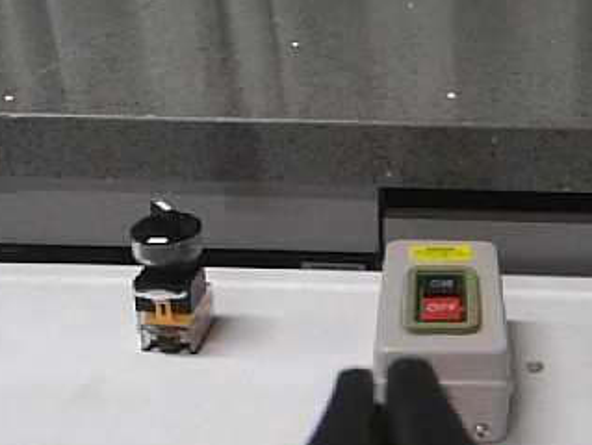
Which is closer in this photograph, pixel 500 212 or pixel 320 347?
pixel 320 347

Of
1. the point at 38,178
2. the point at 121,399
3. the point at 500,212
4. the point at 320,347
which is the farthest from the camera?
the point at 38,178

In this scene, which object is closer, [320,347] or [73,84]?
[320,347]

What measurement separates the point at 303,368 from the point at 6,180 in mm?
218

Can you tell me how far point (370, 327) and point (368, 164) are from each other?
0.293 feet

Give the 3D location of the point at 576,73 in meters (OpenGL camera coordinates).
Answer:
(0.178, 0.095, -0.566)

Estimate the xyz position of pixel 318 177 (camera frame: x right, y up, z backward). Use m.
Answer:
(0.012, 0.025, -0.510)

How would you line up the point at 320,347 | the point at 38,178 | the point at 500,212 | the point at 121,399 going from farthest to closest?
the point at 38,178
the point at 500,212
the point at 320,347
the point at 121,399

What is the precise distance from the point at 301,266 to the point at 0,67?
240 mm

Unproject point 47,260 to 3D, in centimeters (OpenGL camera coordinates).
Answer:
(-15.0, -2.3, -57.6)

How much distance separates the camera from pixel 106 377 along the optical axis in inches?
18.10

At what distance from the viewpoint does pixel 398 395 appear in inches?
4.01

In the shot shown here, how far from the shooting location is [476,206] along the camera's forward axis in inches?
20.37

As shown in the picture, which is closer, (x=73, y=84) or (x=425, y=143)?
(x=425, y=143)

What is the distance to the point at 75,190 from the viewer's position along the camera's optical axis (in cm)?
55.1

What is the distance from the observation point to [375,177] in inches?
19.87

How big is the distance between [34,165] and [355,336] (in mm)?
207

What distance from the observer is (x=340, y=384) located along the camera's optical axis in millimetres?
104

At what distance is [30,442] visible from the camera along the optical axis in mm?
420

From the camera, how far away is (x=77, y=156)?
0.526 m

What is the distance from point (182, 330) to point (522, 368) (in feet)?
0.554

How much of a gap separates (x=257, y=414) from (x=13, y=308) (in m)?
0.172

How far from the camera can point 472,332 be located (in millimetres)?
385
